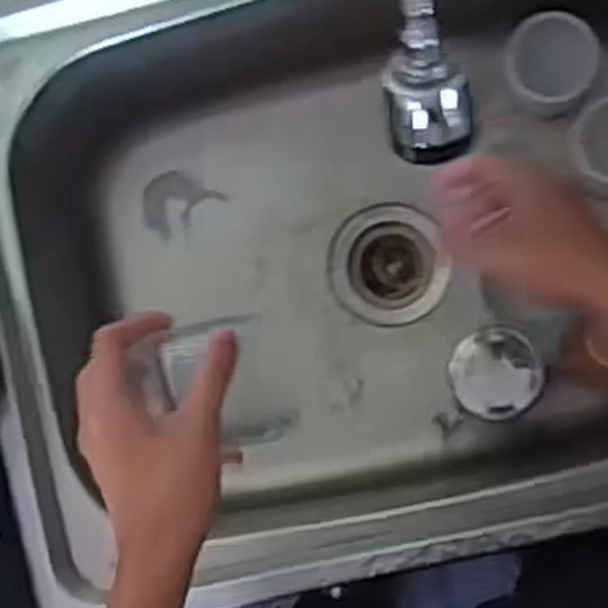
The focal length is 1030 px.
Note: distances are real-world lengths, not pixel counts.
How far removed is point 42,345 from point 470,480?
381 mm

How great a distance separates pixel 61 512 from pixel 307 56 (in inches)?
17.79

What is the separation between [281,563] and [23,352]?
261mm

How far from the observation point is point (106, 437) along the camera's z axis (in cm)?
56.3

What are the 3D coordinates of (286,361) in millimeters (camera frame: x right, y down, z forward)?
(-16, 53, 934)

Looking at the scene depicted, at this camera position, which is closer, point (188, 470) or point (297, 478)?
point (188, 470)

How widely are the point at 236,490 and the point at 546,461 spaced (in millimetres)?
275

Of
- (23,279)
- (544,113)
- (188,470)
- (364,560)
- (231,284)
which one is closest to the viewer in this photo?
(188,470)

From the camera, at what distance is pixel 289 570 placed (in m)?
0.703

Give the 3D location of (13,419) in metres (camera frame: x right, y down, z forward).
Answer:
(-0.220, 0.088, 0.781)

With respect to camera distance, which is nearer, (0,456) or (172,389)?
(172,389)

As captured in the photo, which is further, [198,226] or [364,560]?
[198,226]

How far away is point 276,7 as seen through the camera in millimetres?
929

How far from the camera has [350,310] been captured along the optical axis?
0.941 m

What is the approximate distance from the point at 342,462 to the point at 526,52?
394 mm

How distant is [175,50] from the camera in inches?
36.35

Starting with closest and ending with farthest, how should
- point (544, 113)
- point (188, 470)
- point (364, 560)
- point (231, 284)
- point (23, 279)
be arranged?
point (188, 470)
point (364, 560)
point (23, 279)
point (544, 113)
point (231, 284)

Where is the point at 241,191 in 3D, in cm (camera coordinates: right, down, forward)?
(-5.8, -10.4, 97.9)

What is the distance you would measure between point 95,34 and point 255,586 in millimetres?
441

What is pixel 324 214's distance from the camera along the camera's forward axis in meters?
0.985

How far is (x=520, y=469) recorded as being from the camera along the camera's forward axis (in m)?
0.873

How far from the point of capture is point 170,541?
1.761 ft

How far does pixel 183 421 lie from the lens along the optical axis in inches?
21.91
